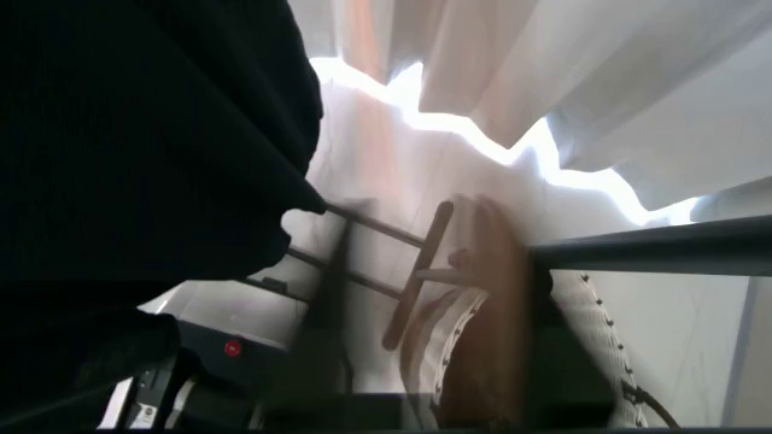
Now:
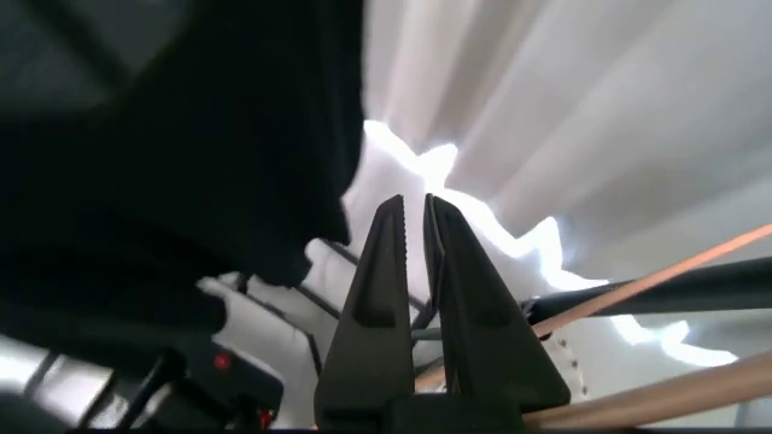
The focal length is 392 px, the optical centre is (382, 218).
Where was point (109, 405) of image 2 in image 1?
[138, 412]
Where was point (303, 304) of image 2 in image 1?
[300, 268]
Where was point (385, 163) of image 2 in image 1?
[353, 99]
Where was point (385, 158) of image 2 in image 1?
[352, 94]
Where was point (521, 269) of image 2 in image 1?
[518, 177]
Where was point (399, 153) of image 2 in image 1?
[366, 86]
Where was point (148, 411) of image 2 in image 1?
[177, 407]
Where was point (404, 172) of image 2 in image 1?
[376, 105]
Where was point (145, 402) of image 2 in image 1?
[172, 400]
